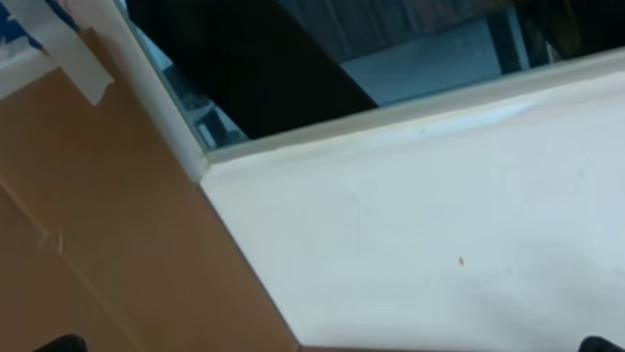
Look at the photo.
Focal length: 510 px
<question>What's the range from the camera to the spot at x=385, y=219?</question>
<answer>approx. 64.8cm</answer>
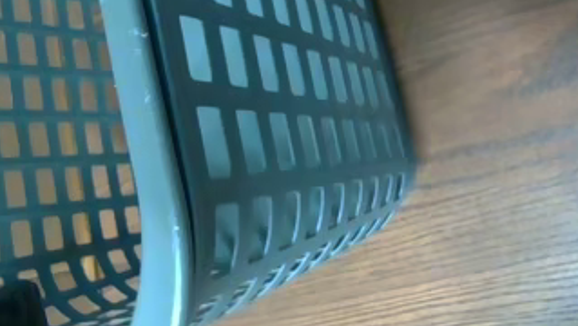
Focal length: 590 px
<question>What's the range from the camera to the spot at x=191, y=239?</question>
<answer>approx. 16.5cm</answer>
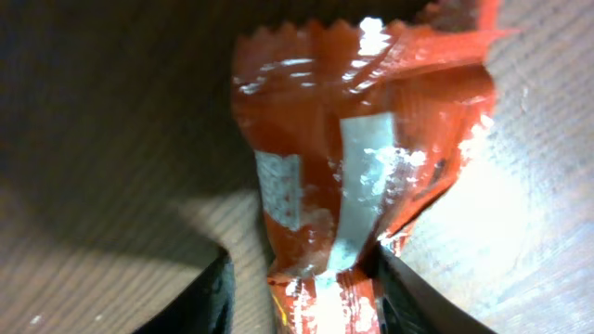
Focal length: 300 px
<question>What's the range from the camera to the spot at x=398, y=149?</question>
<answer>approx. 6.5cm</answer>
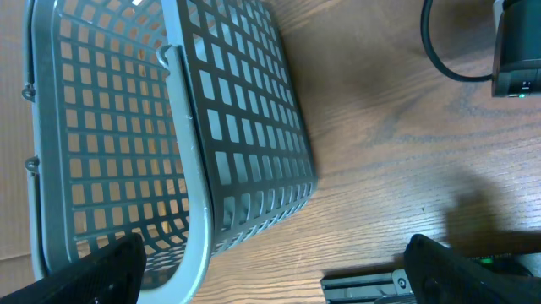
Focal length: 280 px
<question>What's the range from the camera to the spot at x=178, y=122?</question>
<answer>approx. 17.7cm</answer>
